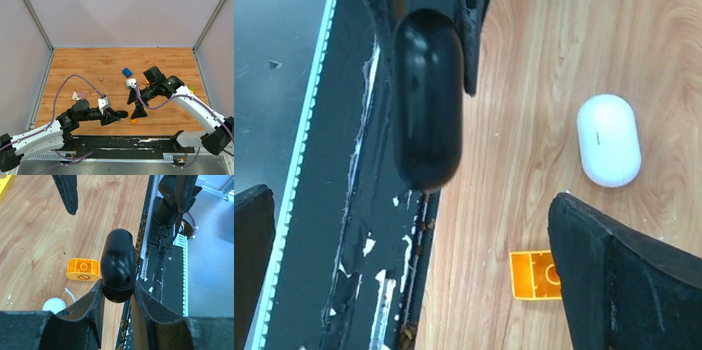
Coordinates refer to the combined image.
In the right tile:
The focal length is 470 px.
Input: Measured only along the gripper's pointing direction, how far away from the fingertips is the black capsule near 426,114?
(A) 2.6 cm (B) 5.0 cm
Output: A
